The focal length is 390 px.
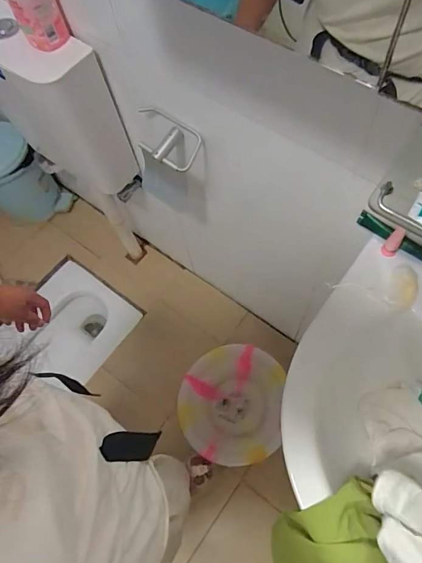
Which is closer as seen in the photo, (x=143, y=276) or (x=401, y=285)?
(x=401, y=285)

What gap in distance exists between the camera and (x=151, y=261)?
143.4cm

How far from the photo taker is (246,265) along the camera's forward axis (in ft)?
4.197

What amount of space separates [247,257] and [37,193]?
2.566ft

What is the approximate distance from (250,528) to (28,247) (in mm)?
1160

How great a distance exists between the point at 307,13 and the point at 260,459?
3.427ft

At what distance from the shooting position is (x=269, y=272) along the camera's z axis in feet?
4.130

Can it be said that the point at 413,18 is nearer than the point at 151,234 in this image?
Yes

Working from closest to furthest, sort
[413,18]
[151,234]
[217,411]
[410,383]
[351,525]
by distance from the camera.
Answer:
[351,525]
[413,18]
[410,383]
[217,411]
[151,234]

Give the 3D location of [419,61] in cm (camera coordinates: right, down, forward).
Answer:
(31.1, -32.8, 55.5)

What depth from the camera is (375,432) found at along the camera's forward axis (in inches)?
22.64

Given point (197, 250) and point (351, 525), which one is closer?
point (351, 525)

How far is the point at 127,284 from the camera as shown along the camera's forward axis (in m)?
1.454

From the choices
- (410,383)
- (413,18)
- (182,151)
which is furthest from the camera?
(182,151)

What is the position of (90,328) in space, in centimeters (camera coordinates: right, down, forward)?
(-44.1, 17.4, 151.1)

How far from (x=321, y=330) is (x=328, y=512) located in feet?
0.742

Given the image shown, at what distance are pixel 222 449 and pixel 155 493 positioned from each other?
2.256 feet

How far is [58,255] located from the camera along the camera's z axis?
1474 mm

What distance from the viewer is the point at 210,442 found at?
1.144 m

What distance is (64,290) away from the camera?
4.937 ft

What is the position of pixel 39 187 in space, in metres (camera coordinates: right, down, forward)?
(-0.596, -0.331, 1.438)

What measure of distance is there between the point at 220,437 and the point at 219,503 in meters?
0.183

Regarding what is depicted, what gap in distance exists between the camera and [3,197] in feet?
4.615
